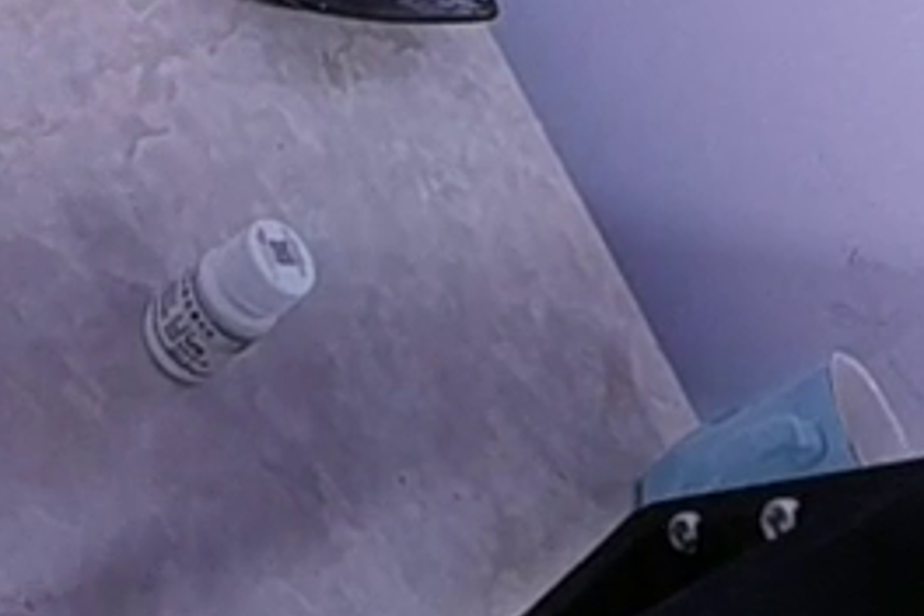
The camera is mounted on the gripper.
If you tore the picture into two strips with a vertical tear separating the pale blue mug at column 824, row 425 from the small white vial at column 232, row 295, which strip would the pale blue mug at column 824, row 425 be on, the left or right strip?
Right.
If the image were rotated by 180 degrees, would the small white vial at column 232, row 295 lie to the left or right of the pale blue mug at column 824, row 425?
Right.
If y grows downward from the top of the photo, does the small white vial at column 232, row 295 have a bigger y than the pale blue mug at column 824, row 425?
No.
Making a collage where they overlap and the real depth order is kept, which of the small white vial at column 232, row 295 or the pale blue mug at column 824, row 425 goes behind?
The pale blue mug.
